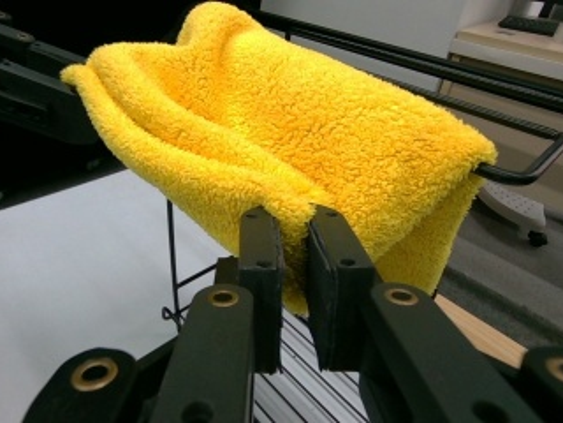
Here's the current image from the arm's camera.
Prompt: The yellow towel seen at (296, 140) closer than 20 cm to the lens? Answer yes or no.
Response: Yes

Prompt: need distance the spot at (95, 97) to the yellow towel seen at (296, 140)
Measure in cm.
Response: ~7.0 cm

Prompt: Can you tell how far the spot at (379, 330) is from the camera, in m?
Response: ~0.065 m

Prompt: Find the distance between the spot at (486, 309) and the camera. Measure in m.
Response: ~1.292 m

